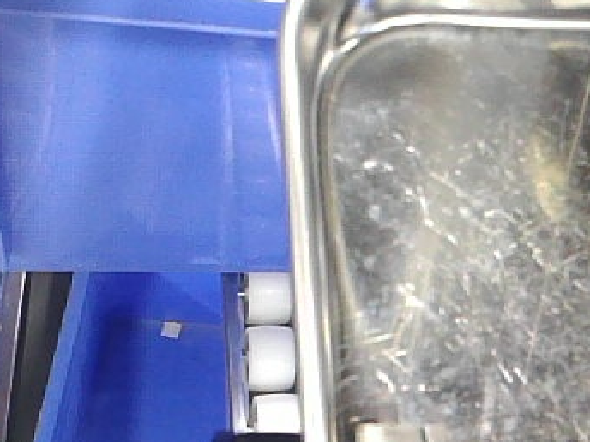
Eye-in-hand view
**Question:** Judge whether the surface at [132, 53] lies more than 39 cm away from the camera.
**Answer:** No

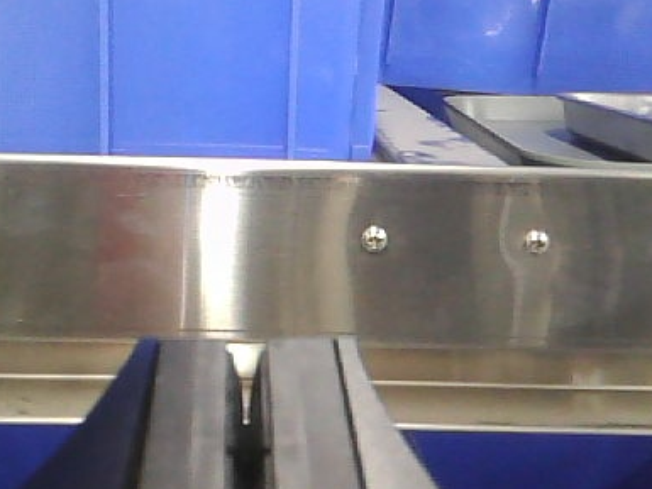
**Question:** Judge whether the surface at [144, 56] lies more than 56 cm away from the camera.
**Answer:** No

